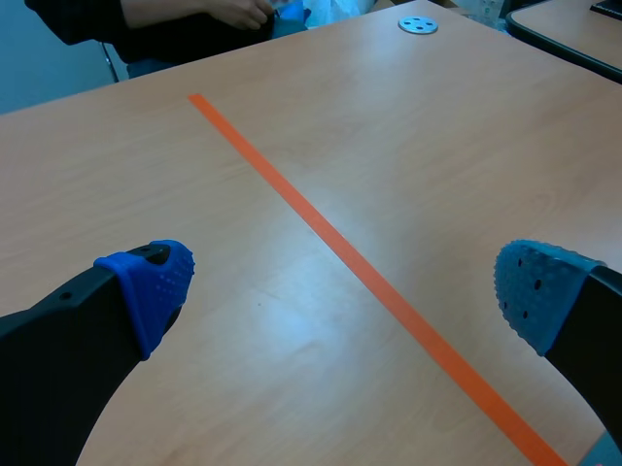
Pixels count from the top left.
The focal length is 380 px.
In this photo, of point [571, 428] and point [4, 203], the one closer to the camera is point [571, 428].
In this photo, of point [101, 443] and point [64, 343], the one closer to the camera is point [64, 343].
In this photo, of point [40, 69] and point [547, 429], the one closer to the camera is point [547, 429].
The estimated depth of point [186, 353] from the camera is 0.307 m.
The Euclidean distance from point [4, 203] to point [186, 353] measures 0.272 m.
